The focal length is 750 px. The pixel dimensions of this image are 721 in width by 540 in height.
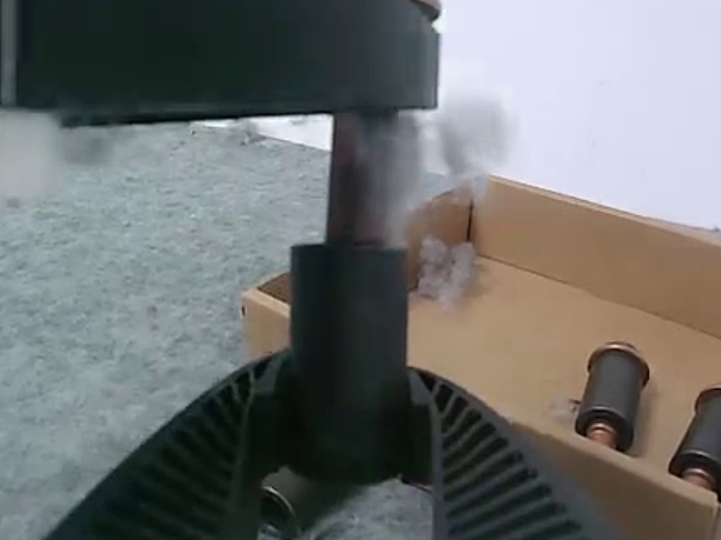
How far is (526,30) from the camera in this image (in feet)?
1.39

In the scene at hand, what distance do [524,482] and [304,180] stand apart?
39.6 centimetres

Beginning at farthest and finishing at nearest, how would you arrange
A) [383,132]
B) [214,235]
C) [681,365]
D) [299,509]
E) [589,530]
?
[214,235] → [681,365] → [299,509] → [383,132] → [589,530]

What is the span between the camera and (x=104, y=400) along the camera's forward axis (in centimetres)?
27.4

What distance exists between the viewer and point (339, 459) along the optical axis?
0.382ft

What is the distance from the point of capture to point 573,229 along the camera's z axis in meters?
0.33

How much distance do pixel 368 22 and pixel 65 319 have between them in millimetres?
272

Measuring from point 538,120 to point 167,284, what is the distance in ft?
0.77

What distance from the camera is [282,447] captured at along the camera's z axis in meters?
0.12

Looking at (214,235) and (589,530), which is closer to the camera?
(589,530)

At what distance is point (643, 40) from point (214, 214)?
0.25 m

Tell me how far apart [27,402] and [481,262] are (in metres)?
0.20

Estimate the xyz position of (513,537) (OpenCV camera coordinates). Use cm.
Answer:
(1.7, 3.0, 8.8)

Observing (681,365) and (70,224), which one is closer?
(681,365)

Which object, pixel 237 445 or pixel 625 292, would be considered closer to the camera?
pixel 237 445

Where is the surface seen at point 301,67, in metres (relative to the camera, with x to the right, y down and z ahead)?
(-0.006, -0.022, 0.080)

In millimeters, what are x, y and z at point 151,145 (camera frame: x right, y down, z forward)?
(-151, -90, 547)

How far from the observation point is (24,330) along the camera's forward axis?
31.8 cm

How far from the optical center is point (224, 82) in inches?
2.82

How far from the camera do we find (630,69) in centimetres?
40.0

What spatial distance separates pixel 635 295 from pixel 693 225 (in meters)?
0.12

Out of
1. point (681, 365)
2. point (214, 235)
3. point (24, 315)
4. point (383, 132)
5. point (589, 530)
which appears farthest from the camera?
point (214, 235)

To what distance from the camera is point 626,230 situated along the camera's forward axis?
0.32 metres
